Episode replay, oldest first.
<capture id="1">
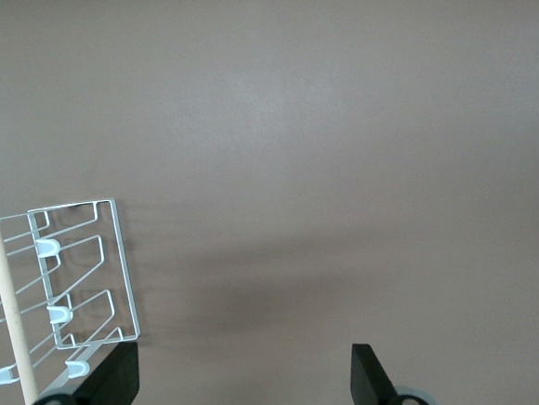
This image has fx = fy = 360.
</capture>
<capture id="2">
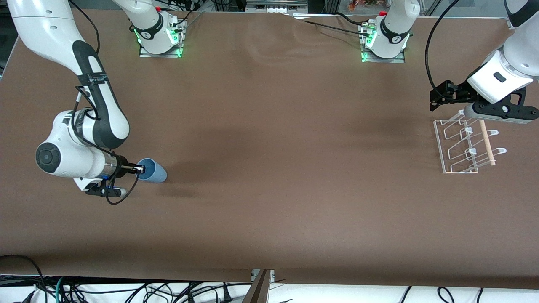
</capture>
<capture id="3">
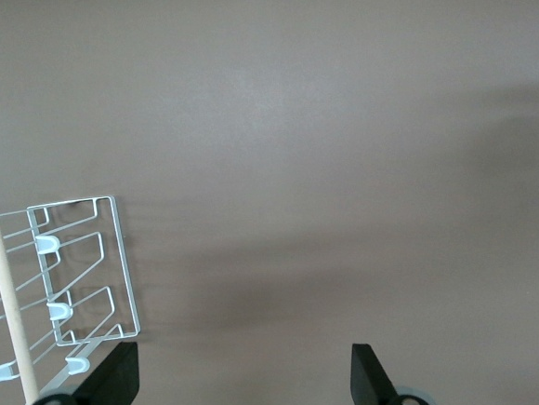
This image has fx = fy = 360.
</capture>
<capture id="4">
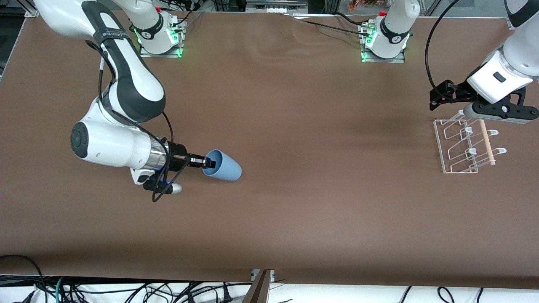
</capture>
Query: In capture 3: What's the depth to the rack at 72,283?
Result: 0.558 m
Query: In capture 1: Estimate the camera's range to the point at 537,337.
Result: 0.588 m
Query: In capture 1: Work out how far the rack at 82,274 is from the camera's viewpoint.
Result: 0.570 m
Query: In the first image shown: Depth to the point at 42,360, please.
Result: 0.579 m
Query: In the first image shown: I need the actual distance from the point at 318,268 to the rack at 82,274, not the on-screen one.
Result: 0.378 m
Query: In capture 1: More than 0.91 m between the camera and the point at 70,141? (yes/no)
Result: no
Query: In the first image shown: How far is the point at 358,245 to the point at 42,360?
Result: 0.549 m
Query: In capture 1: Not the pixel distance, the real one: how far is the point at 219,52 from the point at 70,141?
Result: 0.264 m
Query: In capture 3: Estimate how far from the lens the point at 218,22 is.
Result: 0.534 m
